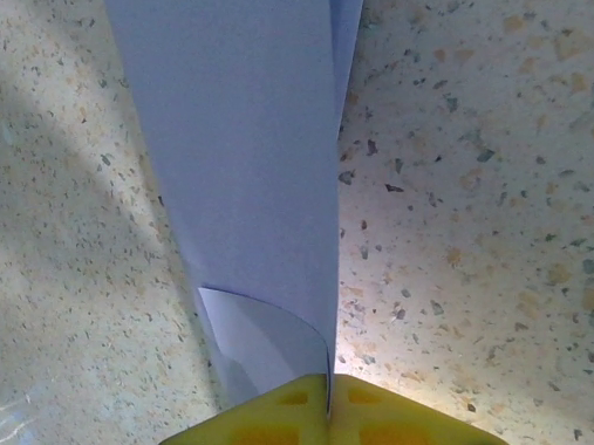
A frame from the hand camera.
- The spot at (265, 145) — depth?
(A) 16.5 centimeters
(B) 11.7 centimeters
- B
- So how far away from us is the spot at (402, 45) in this picture?
(A) 8.9 centimeters
(B) 16.0 centimeters
- A
- In the actual world, the spot at (134, 398) is how far from the spot at (198, 97)?
(A) 8.3 centimeters
(B) 14.8 centimeters
- B
- Seen from the camera, which is farther off, the spot at (198, 97) or the spot at (500, 404)?
(A) the spot at (198, 97)
(B) the spot at (500, 404)
- A
